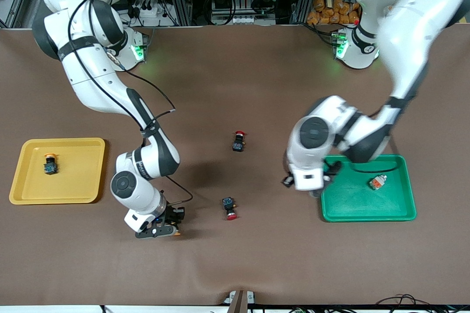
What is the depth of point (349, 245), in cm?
100.4
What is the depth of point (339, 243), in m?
1.011
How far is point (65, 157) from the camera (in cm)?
113.8
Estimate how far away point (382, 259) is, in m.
0.989
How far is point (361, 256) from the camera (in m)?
0.993
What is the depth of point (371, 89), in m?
1.229
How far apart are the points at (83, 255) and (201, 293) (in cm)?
44.6
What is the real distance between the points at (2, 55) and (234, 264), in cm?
140.9
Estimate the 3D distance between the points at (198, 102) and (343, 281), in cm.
88.4
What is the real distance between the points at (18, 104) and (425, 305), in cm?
174.4
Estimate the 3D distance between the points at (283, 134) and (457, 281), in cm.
77.6
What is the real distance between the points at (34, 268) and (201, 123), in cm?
79.3
